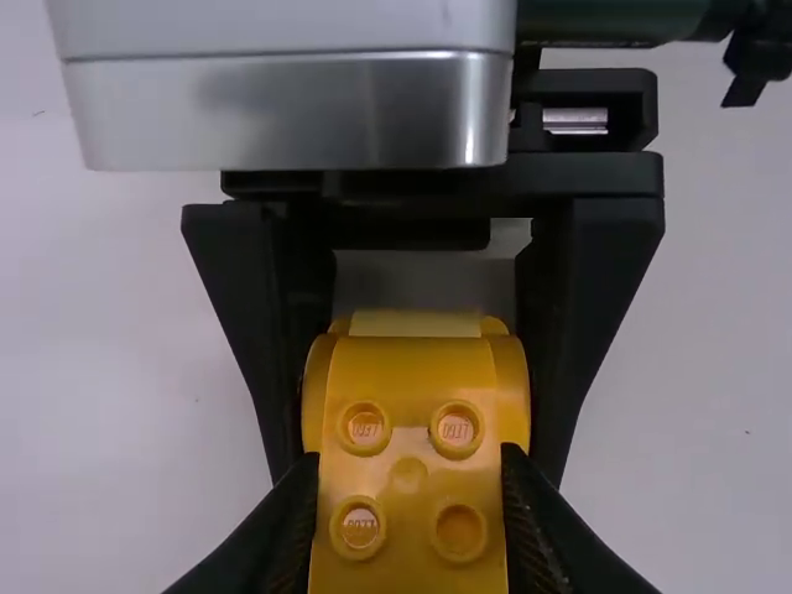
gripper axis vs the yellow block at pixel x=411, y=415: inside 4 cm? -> yep
